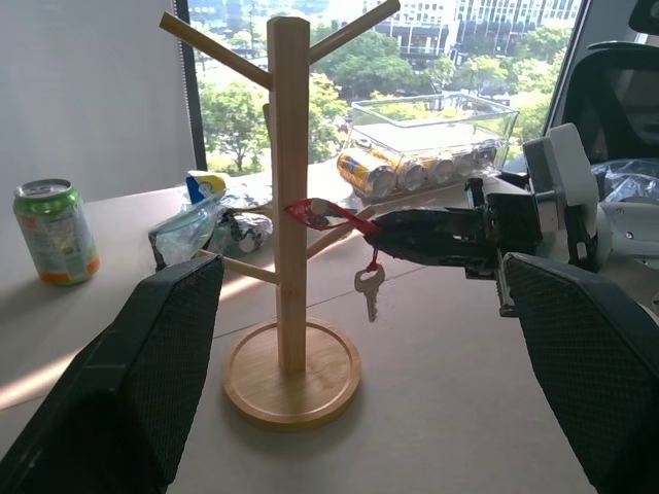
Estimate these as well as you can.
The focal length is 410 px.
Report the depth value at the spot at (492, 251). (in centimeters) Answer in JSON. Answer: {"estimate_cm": 24.8}
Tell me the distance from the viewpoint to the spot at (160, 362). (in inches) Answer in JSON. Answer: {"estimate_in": 2.6}
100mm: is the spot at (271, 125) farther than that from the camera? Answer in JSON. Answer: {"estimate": true}
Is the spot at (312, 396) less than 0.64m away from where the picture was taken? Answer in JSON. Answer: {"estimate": true}
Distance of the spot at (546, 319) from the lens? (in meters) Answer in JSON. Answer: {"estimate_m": 0.083}
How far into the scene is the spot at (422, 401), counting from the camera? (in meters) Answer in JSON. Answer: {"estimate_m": 0.340}
